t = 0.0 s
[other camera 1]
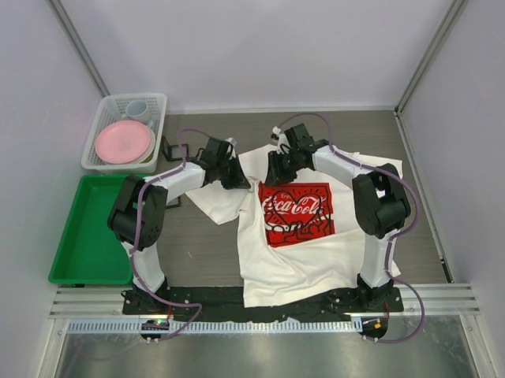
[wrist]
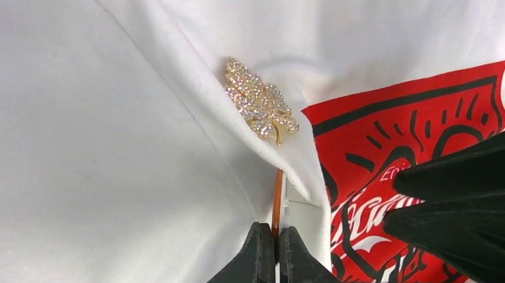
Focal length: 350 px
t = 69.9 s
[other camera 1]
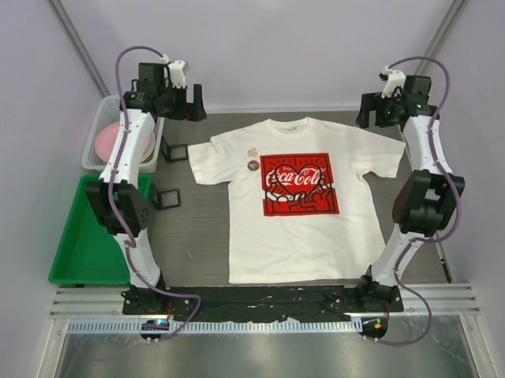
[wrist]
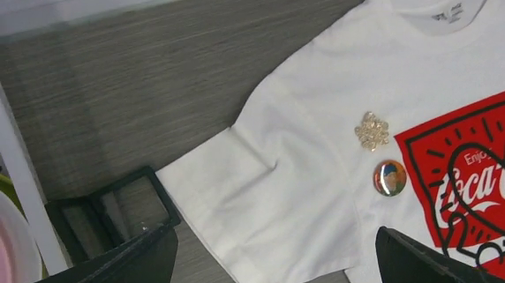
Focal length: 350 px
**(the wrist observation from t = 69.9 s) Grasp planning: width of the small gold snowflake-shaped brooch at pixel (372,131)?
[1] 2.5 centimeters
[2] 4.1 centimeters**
2

